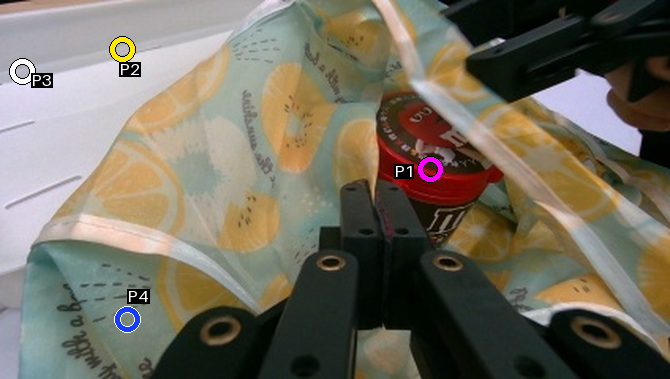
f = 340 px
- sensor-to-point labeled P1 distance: 137 mm
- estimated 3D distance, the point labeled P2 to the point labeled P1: 291 mm
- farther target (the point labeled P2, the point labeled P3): the point labeled P2
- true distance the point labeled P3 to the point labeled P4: 260 mm
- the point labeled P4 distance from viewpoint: 92 mm
